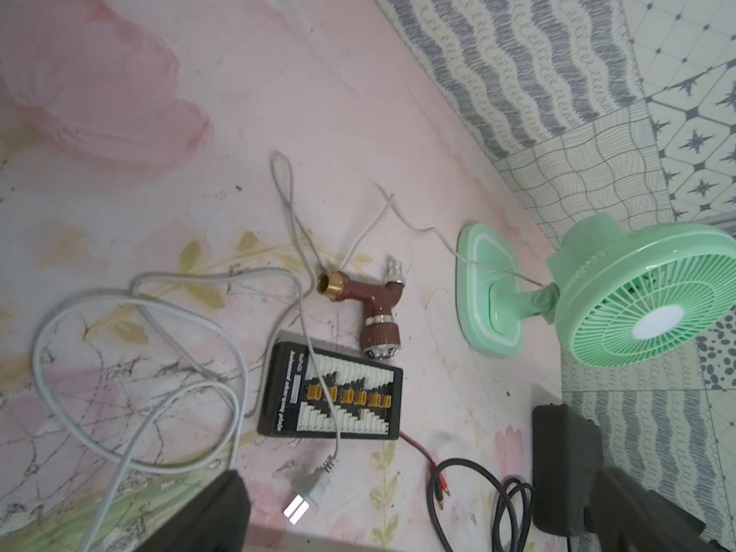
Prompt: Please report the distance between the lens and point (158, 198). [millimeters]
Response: About 278 millimeters

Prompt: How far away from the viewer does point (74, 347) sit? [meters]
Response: About 0.234 meters

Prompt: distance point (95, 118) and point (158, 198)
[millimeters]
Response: About 54 millimeters

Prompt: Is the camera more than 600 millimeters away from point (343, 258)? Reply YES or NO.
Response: NO

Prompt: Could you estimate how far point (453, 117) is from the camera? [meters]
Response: About 0.609 meters

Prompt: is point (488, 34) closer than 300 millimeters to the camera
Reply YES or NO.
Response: NO

